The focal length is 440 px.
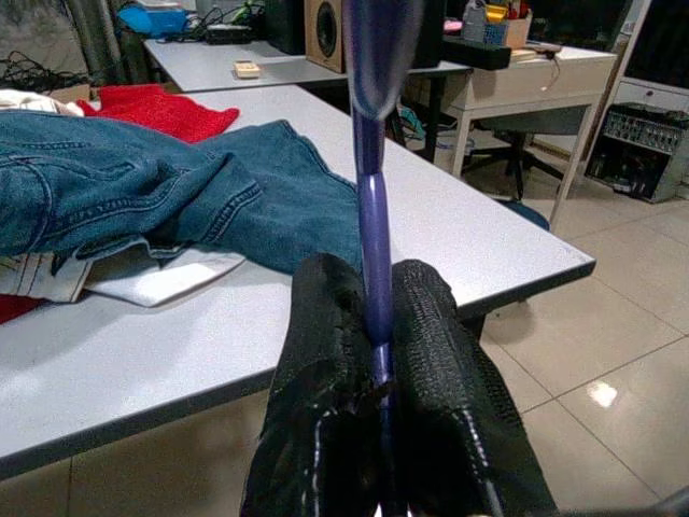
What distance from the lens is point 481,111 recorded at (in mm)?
1096

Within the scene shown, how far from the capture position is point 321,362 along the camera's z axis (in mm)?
60

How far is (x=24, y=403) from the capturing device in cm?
22.4

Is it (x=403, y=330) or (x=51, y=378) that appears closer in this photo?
(x=403, y=330)

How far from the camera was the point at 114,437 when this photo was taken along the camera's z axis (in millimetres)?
222

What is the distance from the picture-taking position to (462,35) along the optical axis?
109.3 cm

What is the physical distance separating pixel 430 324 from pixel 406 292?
1.1 cm

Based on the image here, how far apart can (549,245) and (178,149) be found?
0.35 m

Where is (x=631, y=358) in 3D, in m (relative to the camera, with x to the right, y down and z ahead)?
(0.758, 0.276, 1.140)

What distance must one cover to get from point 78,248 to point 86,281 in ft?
0.13

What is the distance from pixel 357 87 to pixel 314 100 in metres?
0.74

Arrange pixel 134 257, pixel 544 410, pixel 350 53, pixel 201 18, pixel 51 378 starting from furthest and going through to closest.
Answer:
pixel 201 18
pixel 544 410
pixel 134 257
pixel 51 378
pixel 350 53

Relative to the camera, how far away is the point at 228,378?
0.24 meters

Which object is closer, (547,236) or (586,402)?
(547,236)

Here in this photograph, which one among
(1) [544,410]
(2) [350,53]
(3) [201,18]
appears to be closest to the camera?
(2) [350,53]

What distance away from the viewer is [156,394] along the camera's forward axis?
232mm

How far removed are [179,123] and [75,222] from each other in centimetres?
35.6

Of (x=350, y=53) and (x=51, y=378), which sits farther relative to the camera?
(x=51, y=378)

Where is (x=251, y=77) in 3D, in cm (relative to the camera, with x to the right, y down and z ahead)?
(-18.9, -35.9, 88.6)

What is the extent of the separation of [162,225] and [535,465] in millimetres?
300

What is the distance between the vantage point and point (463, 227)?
1.295 ft

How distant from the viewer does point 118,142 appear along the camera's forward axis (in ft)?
1.19

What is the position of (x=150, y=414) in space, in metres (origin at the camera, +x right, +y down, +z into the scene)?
(-0.101, 0.084, 0.226)
